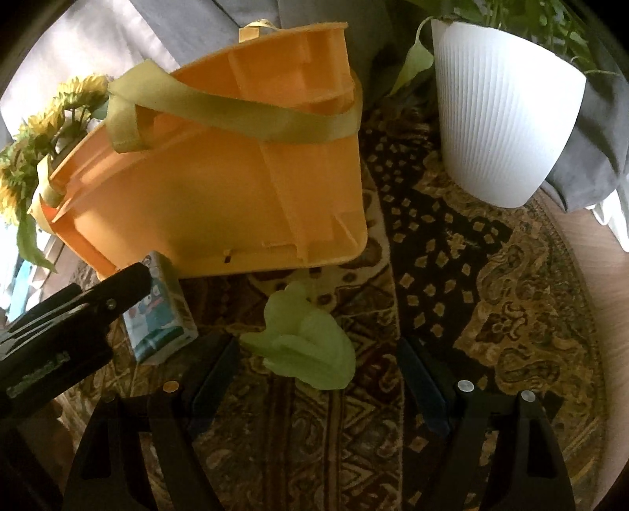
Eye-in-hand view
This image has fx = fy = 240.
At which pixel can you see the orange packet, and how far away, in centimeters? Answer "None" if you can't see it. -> None
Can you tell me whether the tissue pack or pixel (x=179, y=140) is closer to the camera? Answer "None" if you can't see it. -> pixel (x=179, y=140)
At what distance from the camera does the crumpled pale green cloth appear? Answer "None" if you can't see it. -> approximately 9.5 centimeters
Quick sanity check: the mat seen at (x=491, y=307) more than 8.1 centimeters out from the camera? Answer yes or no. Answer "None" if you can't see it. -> yes
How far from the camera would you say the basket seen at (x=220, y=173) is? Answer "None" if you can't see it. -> approximately 10.9 centimeters
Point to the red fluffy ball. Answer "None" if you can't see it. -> None
